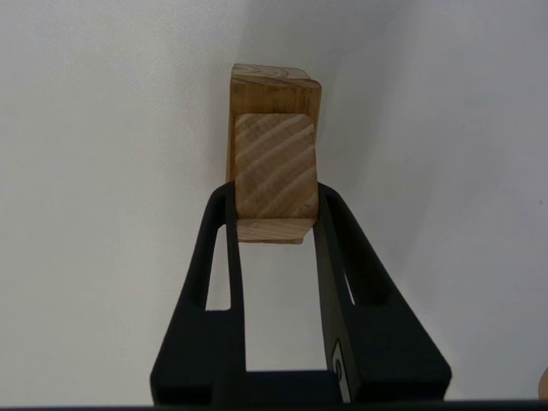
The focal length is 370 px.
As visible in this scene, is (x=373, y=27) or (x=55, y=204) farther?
(x=55, y=204)

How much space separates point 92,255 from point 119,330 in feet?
0.19

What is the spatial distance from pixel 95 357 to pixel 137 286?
0.07 meters

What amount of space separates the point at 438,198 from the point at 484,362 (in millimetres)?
131

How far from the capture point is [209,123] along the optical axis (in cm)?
16.7

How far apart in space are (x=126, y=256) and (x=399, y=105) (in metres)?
0.16

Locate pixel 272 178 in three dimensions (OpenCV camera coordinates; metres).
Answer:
(-0.001, -0.008, 0.115)

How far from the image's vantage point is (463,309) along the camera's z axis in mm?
223

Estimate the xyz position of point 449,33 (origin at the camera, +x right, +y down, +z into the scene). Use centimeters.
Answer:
(7.0, -6.9, 15.3)

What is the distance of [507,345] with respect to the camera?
0.24 metres

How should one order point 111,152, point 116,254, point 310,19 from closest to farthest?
point 310,19 < point 111,152 < point 116,254

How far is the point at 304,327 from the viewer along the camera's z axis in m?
0.23

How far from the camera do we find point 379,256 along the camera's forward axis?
8.03 inches

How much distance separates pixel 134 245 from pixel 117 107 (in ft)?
0.25

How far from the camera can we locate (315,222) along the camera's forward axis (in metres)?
0.12

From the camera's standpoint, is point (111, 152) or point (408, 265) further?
point (408, 265)

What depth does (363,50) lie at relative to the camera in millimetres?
155

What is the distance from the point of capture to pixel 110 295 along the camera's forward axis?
21.4 centimetres

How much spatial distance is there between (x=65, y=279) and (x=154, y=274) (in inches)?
2.12

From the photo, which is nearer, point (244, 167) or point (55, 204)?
point (244, 167)

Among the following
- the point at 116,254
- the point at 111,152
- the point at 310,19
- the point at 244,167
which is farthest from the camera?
the point at 116,254

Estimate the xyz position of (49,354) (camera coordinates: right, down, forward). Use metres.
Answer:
(-0.152, 0.101, 0.237)

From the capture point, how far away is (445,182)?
7.25 inches
